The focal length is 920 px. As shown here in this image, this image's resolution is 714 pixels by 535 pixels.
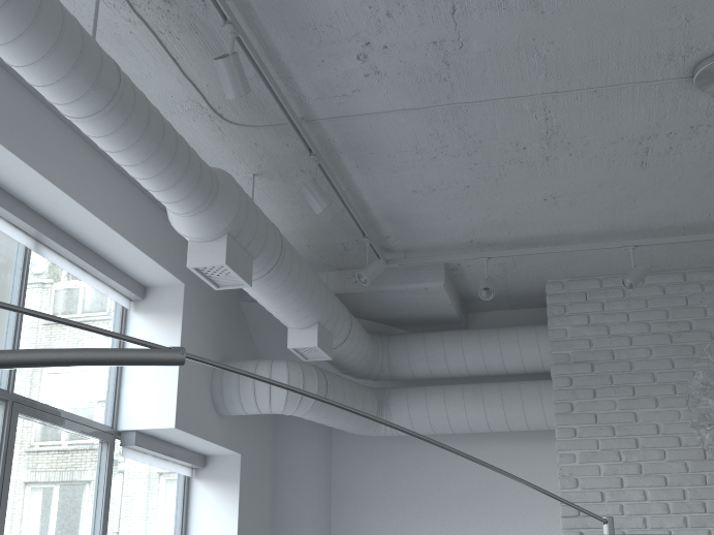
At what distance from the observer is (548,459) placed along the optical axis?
591 cm

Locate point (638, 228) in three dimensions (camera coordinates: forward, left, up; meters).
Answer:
(4.92, -1.52, 0.21)

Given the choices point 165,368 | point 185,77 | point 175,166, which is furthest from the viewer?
point 165,368

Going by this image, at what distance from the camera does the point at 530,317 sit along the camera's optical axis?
20.5 feet

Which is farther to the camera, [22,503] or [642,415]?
[22,503]

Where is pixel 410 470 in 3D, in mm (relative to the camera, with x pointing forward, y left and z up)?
(6105, -361, -1362)

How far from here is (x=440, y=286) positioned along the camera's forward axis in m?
5.41

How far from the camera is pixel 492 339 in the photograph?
5.78 m

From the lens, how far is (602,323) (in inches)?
218

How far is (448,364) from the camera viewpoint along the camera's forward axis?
5825mm

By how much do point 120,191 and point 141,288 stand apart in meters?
0.77

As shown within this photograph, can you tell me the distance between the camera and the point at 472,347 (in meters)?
5.79

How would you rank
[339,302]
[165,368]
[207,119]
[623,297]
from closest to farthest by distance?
[207,119] < [165,368] < [339,302] < [623,297]

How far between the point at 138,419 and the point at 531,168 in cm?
234

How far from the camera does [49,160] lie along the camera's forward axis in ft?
12.2

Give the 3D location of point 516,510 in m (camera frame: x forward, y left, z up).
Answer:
(5.85, -1.03, -1.57)

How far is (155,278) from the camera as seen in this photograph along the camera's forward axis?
4.83 meters

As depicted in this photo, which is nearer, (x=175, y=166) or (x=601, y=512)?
(x=175, y=166)

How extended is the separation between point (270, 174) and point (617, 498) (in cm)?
272

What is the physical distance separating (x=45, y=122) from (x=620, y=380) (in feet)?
11.5

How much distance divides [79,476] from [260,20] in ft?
109

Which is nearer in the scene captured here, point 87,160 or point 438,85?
point 438,85

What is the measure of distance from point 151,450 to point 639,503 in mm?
2734
